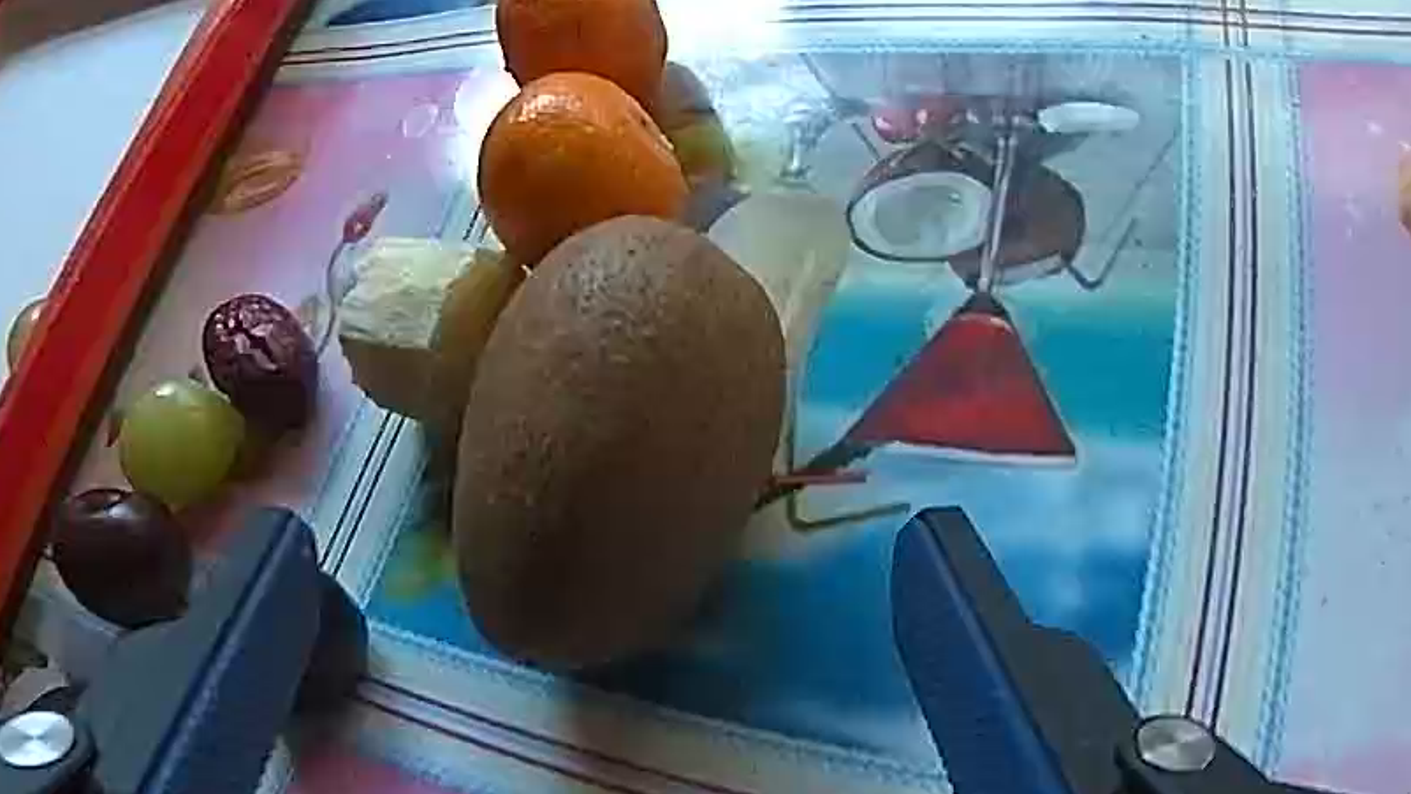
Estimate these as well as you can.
How far away from the viewer does the orange at x=576, y=155 sit? Measure in inches. Roughly is fine.
Answer: 7 inches
Okay, and how long is the kiwi? Measure in inches. Roughly is fine.
Answer: 2 inches
Does the kiwi fit in 3 inches of space side to side? Yes or no?
Answer: Yes
Which is more close to camera, the kiwi or the green grape?
Answer: The kiwi
